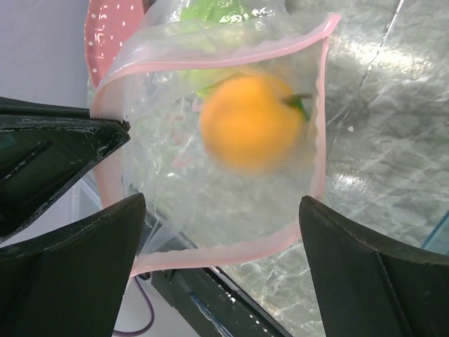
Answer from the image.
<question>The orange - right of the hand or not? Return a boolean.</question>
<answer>True</answer>
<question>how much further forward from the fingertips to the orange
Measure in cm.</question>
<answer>About 6.6 cm.</answer>
